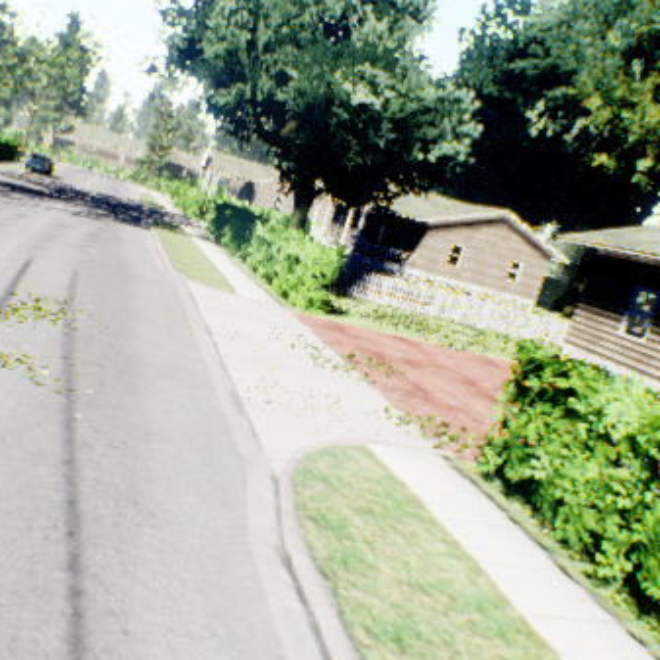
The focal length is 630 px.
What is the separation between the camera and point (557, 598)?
6.55 meters

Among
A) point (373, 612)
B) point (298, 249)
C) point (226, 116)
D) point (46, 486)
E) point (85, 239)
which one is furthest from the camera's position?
point (226, 116)

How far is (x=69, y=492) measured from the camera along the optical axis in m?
5.68

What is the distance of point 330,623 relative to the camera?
195 inches

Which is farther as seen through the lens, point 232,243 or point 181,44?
point 232,243

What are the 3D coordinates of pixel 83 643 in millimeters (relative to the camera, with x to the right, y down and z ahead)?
(-1656, 2080, 4038)

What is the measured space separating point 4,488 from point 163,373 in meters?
4.47

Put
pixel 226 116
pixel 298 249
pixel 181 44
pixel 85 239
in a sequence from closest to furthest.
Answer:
pixel 298 249 < pixel 85 239 < pixel 226 116 < pixel 181 44

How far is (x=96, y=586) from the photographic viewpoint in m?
4.60

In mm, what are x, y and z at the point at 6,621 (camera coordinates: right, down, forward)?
(-2159, 1936, 3980)

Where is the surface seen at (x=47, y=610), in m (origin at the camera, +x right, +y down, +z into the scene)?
(-1.98, 1.95, 4.21)

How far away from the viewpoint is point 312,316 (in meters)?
19.6

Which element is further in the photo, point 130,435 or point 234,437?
point 234,437

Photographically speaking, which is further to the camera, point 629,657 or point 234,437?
point 234,437

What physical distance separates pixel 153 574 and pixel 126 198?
50.0 meters

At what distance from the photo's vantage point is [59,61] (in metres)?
67.6

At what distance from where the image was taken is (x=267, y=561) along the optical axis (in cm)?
571

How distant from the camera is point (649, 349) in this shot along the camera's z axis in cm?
1936

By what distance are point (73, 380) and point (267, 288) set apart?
14.5 m

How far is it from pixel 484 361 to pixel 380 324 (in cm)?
359

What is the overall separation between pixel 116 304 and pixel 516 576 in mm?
9933

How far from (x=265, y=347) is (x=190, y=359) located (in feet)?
8.39

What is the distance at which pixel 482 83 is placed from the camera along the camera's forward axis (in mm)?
56248
